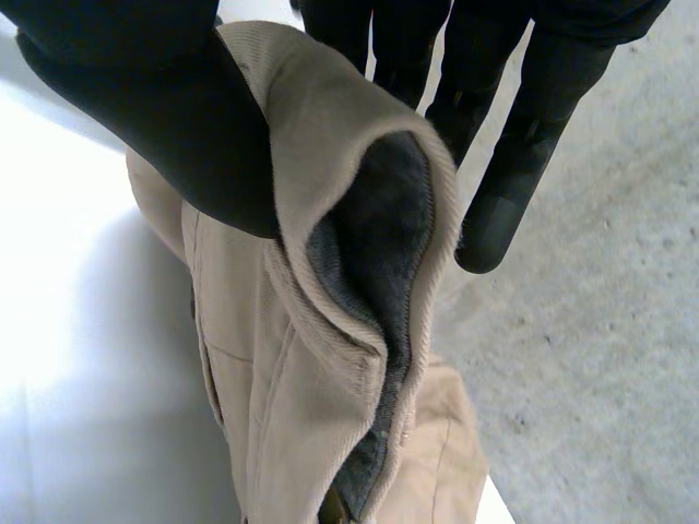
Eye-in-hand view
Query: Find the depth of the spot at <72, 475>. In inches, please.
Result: 7.9in.
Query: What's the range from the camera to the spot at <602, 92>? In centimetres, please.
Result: 60.5cm.
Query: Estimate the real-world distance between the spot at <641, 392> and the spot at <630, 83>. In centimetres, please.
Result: 41.2cm.
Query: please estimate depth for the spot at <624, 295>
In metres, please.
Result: 0.547m.
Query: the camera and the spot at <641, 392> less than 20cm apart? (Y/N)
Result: N.
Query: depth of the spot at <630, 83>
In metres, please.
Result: 0.588m.
